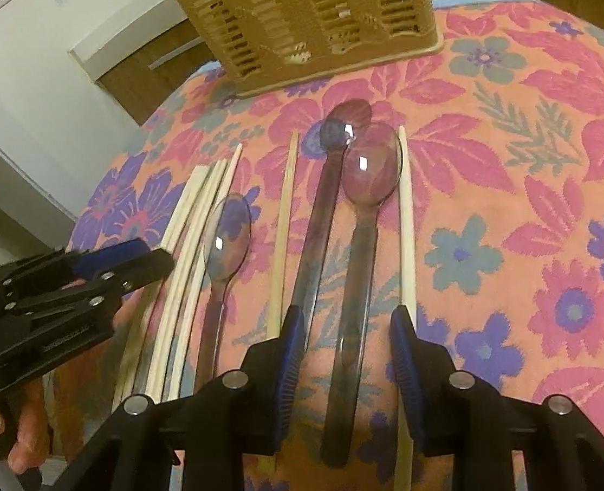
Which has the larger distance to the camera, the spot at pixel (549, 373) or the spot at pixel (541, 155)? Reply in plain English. Of the spot at pixel (549, 373) and the spot at pixel (541, 155), the camera is farther from the spot at pixel (541, 155).
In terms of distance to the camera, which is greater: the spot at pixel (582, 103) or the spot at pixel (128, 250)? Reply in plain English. From the camera's viewpoint, the farther of the spot at pixel (582, 103) and the spot at pixel (128, 250) is the spot at pixel (128, 250).
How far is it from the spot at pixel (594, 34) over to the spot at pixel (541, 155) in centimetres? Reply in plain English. The real-world distance between the spot at pixel (594, 34) and the spot at pixel (541, 155) is approximately 17.5 cm.
